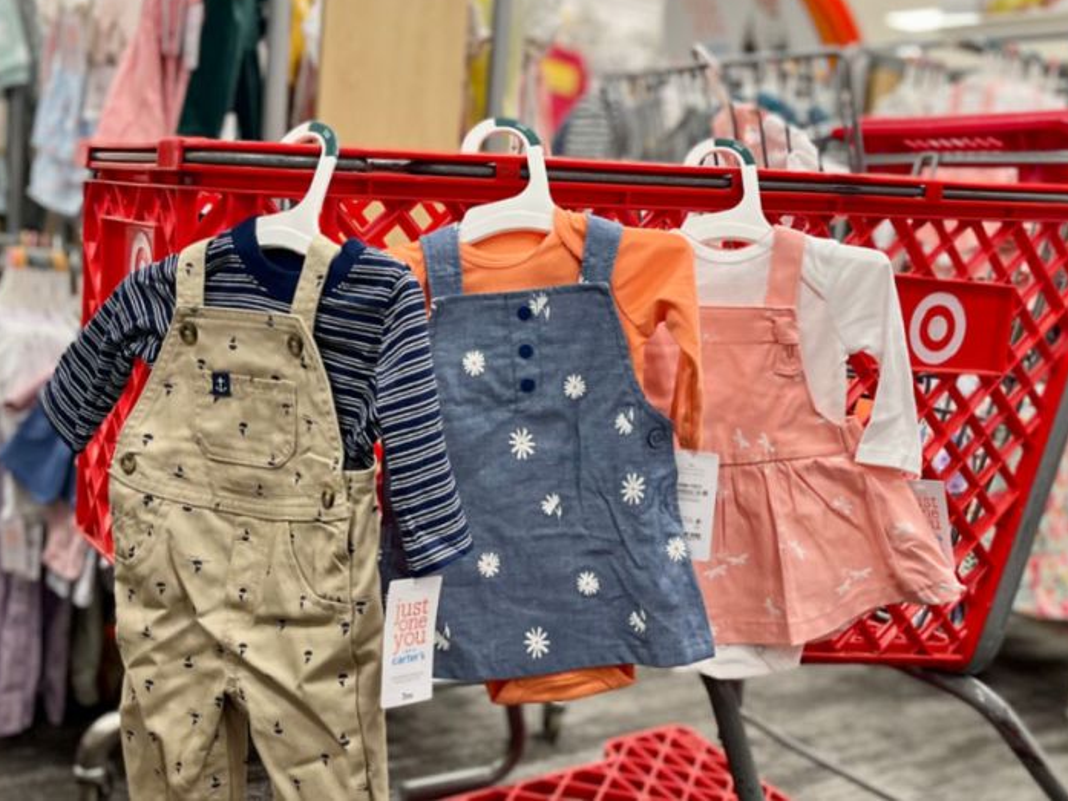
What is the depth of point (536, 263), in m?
1.229
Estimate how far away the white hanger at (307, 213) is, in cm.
115.7
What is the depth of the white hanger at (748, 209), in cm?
132.0
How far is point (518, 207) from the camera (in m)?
1.228
